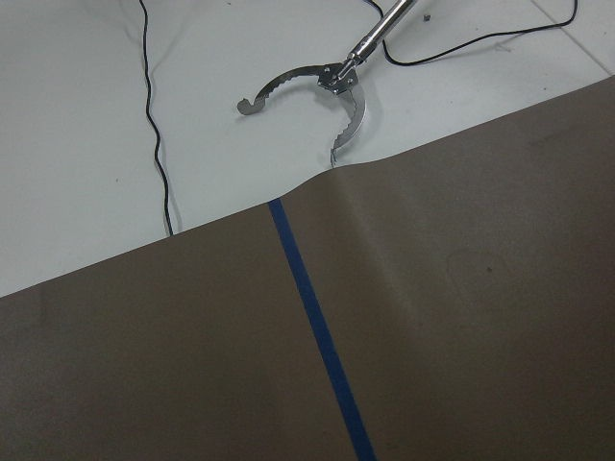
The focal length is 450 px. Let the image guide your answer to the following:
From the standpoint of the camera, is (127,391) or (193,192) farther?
(193,192)

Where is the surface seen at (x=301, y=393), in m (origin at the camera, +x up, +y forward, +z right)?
(-0.101, 0.281, -0.004)

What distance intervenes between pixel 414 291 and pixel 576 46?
0.44 meters

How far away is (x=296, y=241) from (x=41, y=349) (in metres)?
0.20

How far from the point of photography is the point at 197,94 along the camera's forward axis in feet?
1.93

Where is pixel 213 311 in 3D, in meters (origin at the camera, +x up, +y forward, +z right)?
(-0.056, 0.317, -0.067)

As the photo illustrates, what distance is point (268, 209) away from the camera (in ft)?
1.16

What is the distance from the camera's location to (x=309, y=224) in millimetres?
340

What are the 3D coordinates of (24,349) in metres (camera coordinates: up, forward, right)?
(-0.084, 0.324, -0.206)

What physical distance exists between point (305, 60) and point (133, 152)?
0.25 m

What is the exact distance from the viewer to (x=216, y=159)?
529 millimetres

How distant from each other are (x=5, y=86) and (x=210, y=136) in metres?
0.36

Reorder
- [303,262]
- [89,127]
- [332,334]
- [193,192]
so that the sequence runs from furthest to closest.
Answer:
[89,127], [193,192], [303,262], [332,334]

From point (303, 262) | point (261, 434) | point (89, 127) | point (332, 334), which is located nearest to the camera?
point (261, 434)

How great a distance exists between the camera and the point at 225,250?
0.34 m

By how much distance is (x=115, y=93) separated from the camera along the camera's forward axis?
61.3 cm

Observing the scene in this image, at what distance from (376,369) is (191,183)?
12.89 inches

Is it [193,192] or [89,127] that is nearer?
[193,192]

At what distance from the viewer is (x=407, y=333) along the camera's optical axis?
0.951 ft

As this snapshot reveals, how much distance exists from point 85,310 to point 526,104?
493mm

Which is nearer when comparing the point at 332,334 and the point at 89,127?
the point at 332,334

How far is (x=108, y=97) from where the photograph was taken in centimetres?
61.1

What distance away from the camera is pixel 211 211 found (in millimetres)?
494
